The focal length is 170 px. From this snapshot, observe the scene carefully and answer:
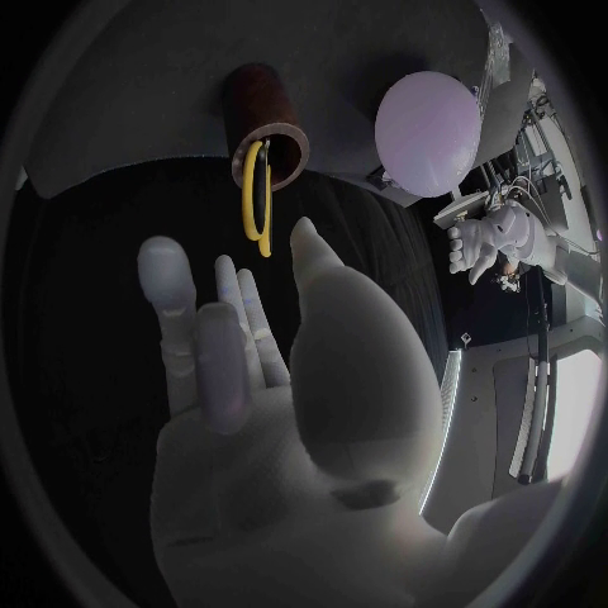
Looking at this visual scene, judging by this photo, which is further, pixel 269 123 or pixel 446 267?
pixel 446 267

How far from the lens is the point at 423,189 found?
203mm

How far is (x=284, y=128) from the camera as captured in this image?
0.400ft

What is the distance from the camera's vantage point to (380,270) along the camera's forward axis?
102.6 cm

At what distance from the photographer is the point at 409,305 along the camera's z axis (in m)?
1.251

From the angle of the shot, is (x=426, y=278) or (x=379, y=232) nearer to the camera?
(x=379, y=232)

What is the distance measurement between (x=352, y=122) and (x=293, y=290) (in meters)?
0.461

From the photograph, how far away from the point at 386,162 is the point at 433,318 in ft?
6.988

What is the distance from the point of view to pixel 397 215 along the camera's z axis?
141.1 centimetres

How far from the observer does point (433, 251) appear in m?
2.122

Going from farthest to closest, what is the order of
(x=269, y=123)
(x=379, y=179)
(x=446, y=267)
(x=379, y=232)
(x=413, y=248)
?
(x=446, y=267) → (x=413, y=248) → (x=379, y=232) → (x=379, y=179) → (x=269, y=123)

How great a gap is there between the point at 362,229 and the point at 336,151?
757 millimetres

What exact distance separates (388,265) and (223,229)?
3.499ft

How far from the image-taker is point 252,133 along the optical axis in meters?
0.116

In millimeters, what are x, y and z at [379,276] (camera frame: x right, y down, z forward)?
(506, -137, 1004)

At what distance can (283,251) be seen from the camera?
24.47 inches

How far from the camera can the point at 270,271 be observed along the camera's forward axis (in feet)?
1.905

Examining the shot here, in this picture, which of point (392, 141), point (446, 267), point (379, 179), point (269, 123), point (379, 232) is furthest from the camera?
point (446, 267)

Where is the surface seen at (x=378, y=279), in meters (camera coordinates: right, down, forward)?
(0.488, -0.121, 0.987)

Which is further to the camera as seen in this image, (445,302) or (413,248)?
(445,302)

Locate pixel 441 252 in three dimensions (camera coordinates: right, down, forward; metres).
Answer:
(2.178, -0.627, 2.035)

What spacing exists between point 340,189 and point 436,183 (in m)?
0.842

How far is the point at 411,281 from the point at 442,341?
4.339ft
